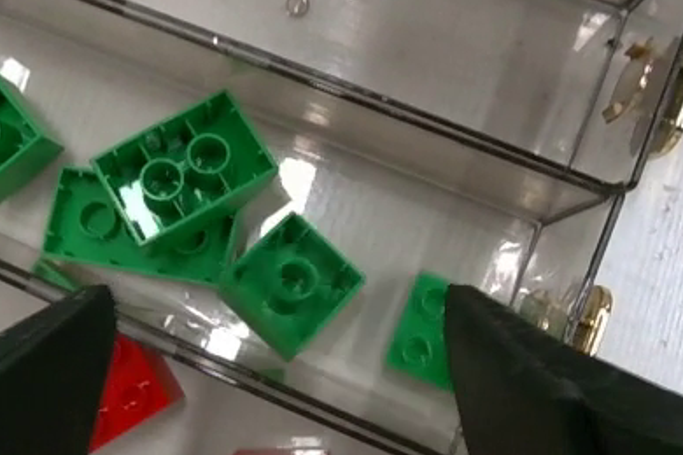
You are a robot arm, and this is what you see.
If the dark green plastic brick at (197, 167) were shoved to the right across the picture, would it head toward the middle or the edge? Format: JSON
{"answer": "the middle"}

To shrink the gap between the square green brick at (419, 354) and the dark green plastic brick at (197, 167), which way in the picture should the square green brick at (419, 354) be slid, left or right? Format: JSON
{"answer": "left"}

